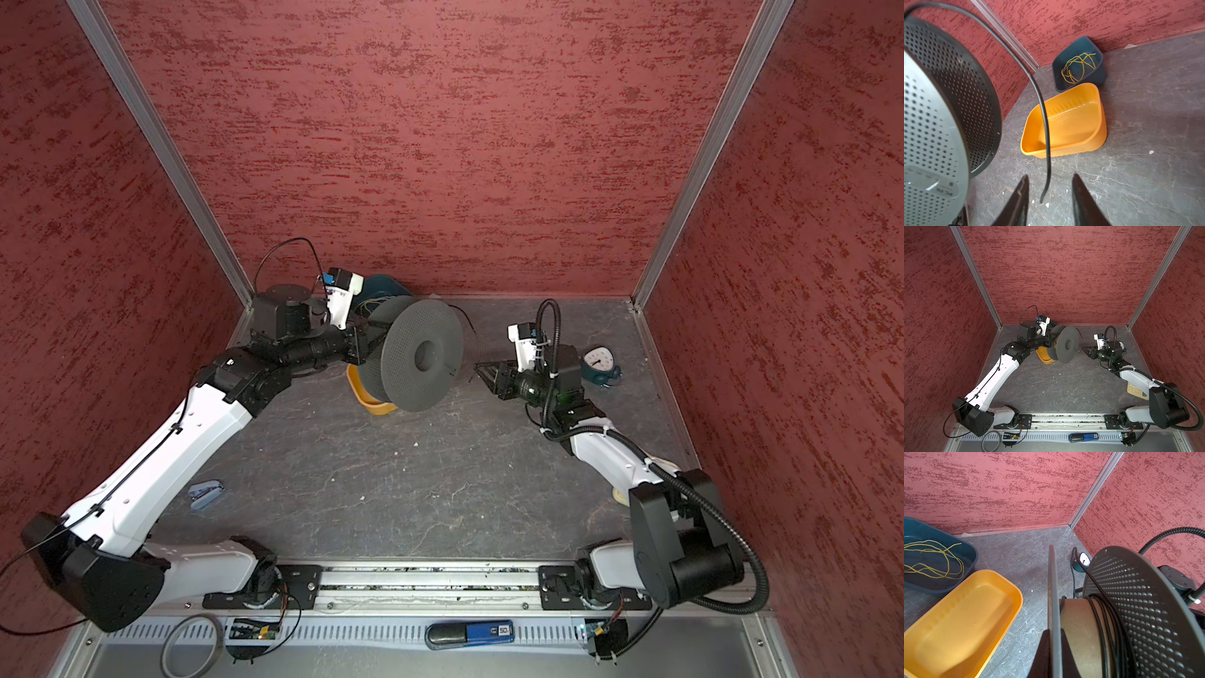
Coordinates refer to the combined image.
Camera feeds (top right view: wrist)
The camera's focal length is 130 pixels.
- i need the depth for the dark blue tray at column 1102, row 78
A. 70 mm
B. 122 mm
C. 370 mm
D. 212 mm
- C
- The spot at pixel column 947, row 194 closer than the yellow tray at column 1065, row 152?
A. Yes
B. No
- A
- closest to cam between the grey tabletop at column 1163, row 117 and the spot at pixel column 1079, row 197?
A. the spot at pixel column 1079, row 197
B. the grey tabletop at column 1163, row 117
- A
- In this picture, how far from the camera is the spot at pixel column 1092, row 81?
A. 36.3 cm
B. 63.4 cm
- A
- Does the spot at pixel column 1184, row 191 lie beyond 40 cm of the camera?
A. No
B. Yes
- A
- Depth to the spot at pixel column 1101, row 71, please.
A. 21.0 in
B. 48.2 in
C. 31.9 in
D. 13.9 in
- D
